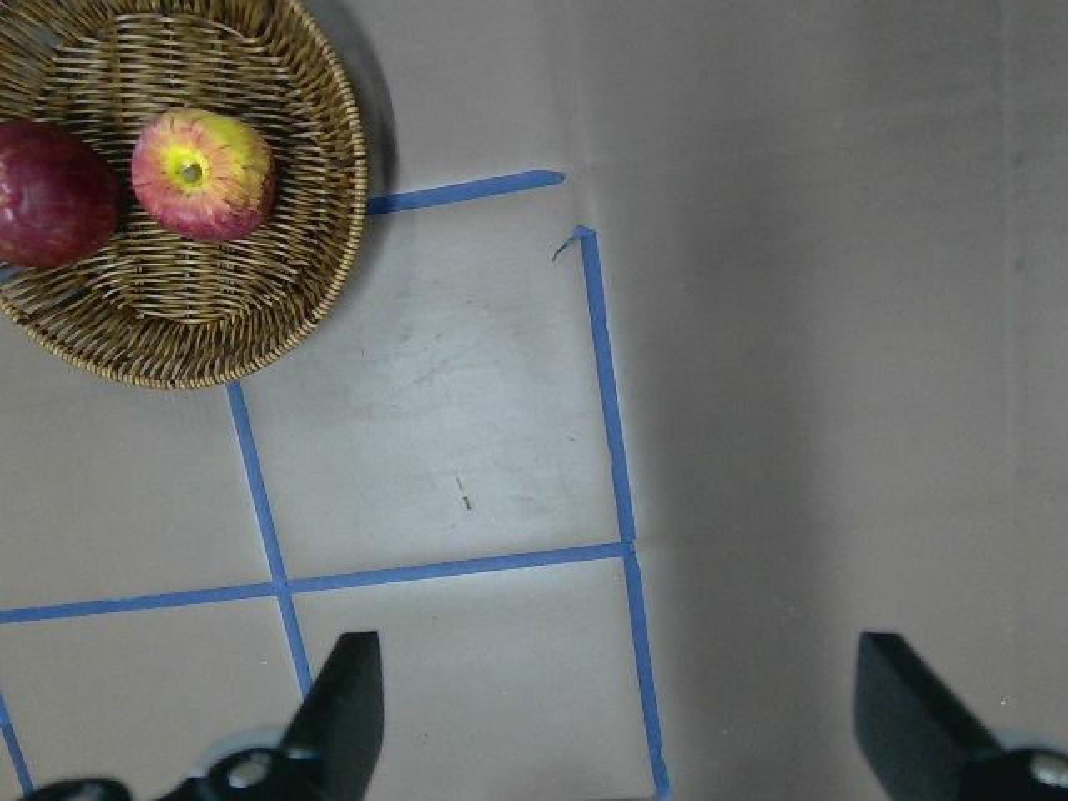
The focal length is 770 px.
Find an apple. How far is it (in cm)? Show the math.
Pixel: (57, 184)
Endpoints: (60, 129), (60, 266)
Size in the image = 266 - 129 = 137 px
True size ≈ 7.3 cm
Distance = focal length * true size / size in the image = 770 * 7.3 / 137 = 41.0 cm
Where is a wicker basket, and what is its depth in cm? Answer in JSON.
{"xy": [164, 309], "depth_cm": 47.8}
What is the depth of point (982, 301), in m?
0.45
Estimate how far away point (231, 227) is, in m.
0.41
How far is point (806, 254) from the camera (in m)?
0.45
